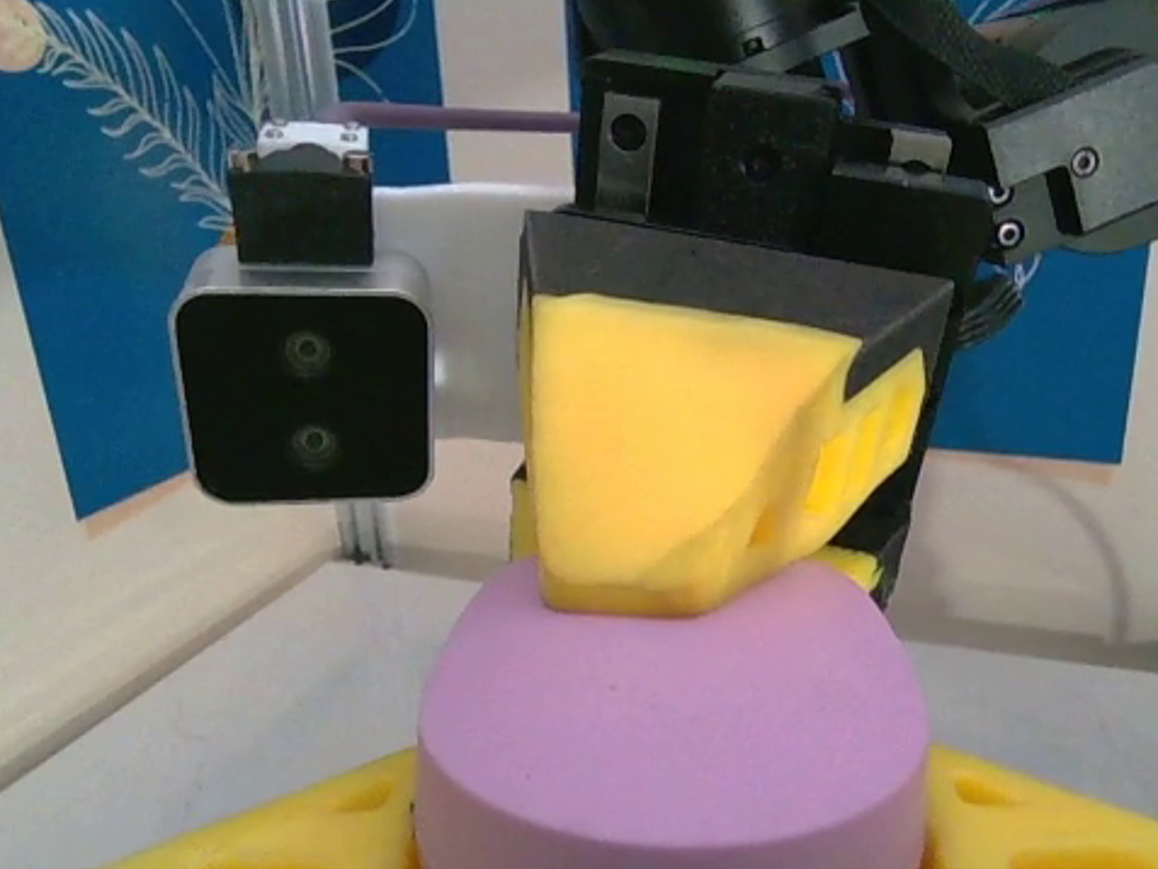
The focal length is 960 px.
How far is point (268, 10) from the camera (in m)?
0.76
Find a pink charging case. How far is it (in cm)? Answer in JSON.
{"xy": [671, 814], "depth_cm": 6.2}
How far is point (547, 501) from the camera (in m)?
0.09
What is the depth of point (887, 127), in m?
0.15
